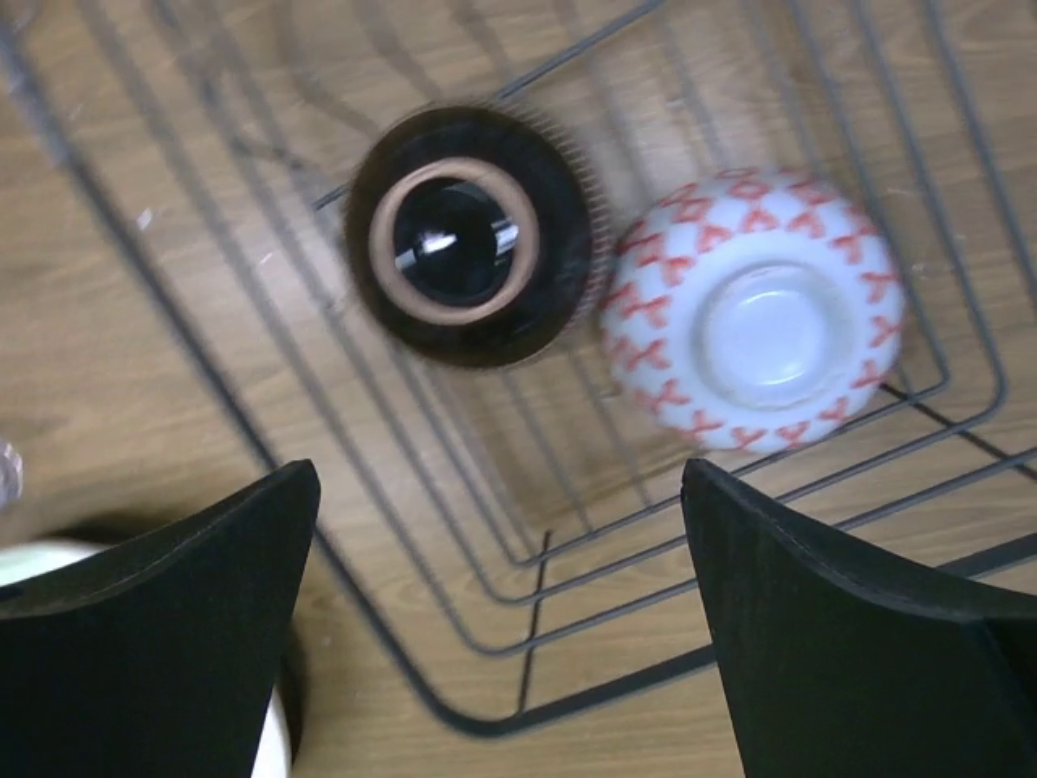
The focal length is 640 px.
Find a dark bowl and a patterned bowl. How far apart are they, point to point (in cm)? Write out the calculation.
Dark bowl: pixel (477, 234), depth: about 21.4 cm
Patterned bowl: pixel (754, 312), depth: about 21.9 cm
Difference across the image: about 9.9 cm
Depth difference = 21.9 - 21.4 = 0.5 cm
Total distance = sqrt(difference across the image^2 + depth difference^2) = sqrt(9.9^2 + 0.5^2) = 9.9 cm
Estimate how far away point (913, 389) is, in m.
0.290
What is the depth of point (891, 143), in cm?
26.6
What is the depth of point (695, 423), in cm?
24.0
